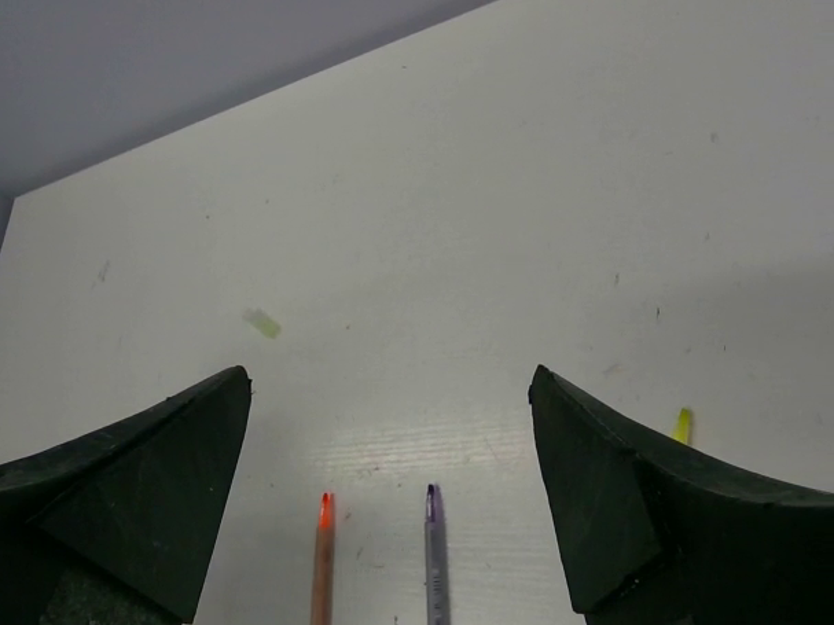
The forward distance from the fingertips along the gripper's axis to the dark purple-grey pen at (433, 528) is 4 centimeters.
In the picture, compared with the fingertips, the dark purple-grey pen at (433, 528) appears lower.
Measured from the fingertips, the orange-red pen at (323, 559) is 31 centimeters away.
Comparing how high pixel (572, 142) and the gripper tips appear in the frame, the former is higher.
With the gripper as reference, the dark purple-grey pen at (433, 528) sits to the right.
